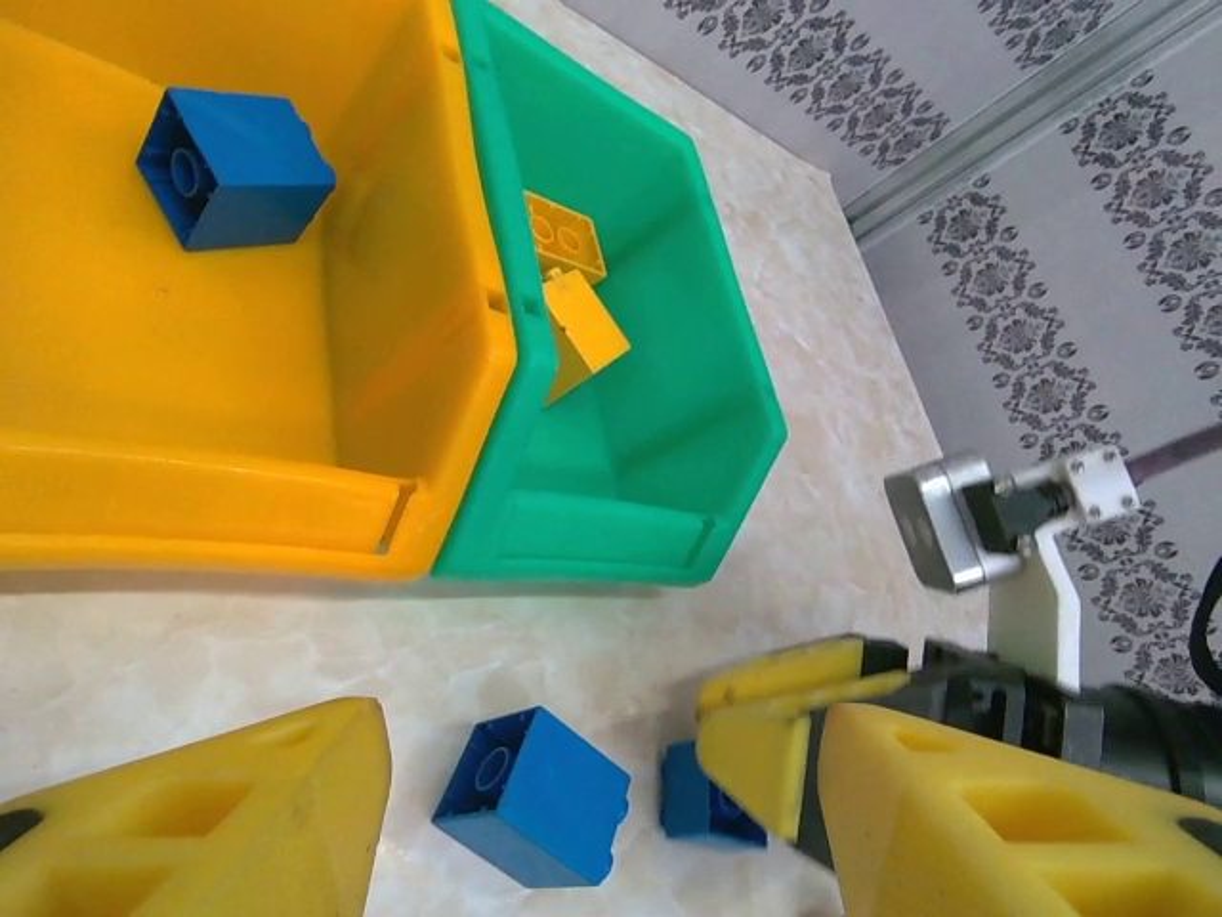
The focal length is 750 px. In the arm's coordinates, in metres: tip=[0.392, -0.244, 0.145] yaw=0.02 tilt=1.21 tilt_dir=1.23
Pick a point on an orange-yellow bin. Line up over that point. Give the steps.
Orange-yellow bin: pixel (231, 505)
Spot straight below the gripper: (218, 845)
Error right in the image ≈ -0.031 m
Error up in the image ≈ 0.060 m
Image right, in the arm's axes = (cos(yaw), sin(yaw)) = (cos(0.02), sin(0.02)) = (1.000, 0.020)
Image up, in the arm's axes = (-sin(yaw), cos(yaw)) = (-0.020, 1.000)
Move = error right * image right + error up * image up = -0.031 * (1.000, 0.020) + 0.060 * (-0.020, 1.000) = (-0.032, 0.059) m
Target = tip + move = (0.392, -0.244) + (-0.032, 0.059) = (0.360, -0.185) m
Distance to move = sqrt((-0.032)^2 + 0.059^2) = 0.067 m
Lined up already (within 0.02 m)? 0.067 >= 0.02, so no
